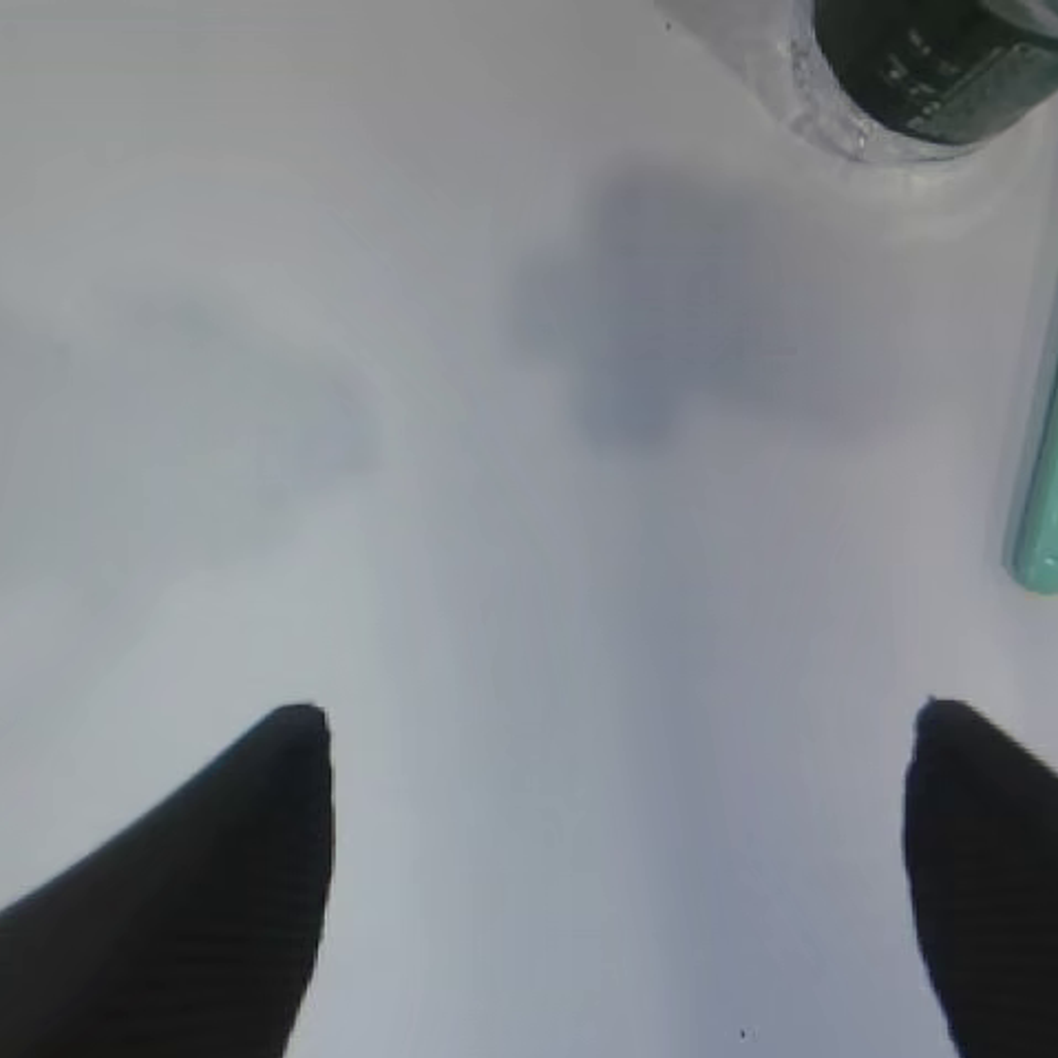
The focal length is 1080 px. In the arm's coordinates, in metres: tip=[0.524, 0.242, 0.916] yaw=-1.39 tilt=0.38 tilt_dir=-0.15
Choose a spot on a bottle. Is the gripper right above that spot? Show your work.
Bottle: at (937, 76)
Spot straight below the gripper: (537, 634)
Error right in the picture ≈ 0.073 m
Error up in the picture ≈ 0.116 m
Picture right, in the arm's axes = (cos(yaw), sin(yaw)) = (cos(-1.39), sin(-1.39)) = (0.180, -0.984)
Picture up, in the arm's axes = (-sin(yaw), cos(yaw)) = (0.984, 0.180)
Move = error right × picture right + error up × picture up = 0.073 × (0.180, -0.984) + 0.116 × (0.984, 0.180) = (0.127, -0.051) m
New position = tip + move = (0.524, 0.242) + (0.127, -0.051) = (0.651, 0.191) m
Length of the move = √(0.127² + (-0.051)²) = 0.137 m
Lined up (within 0.02 m)? 0.137 ≥ 0.02, so no
